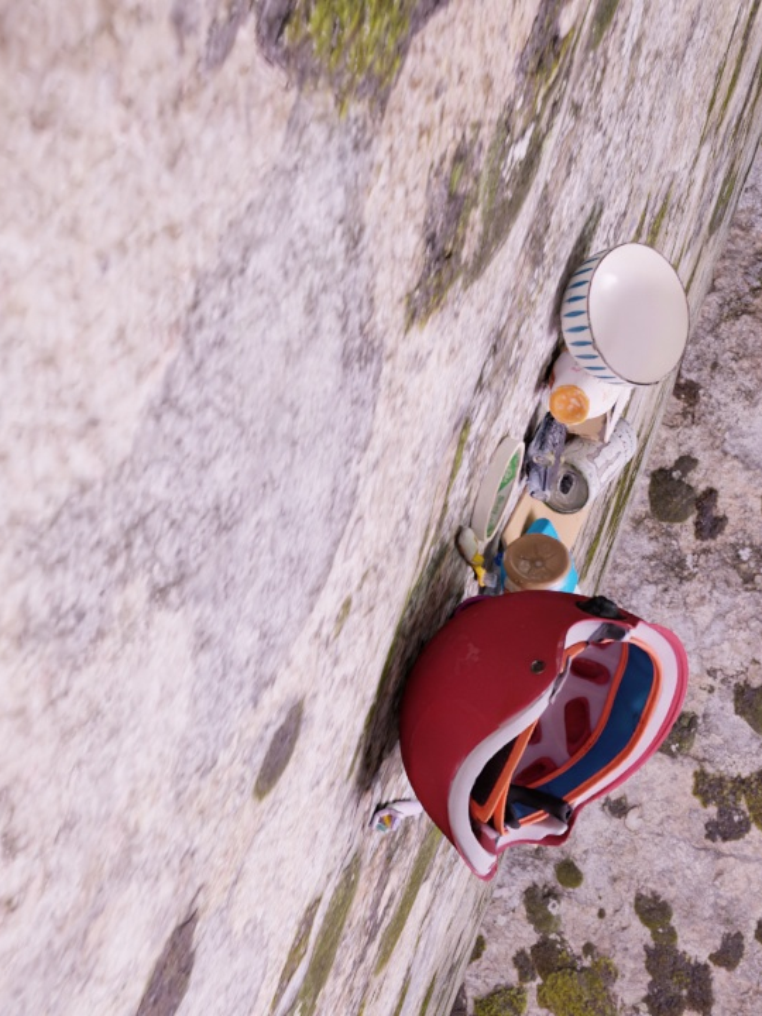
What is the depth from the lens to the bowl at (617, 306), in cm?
106.8
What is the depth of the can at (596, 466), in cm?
127.7
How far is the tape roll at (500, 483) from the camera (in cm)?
102.7
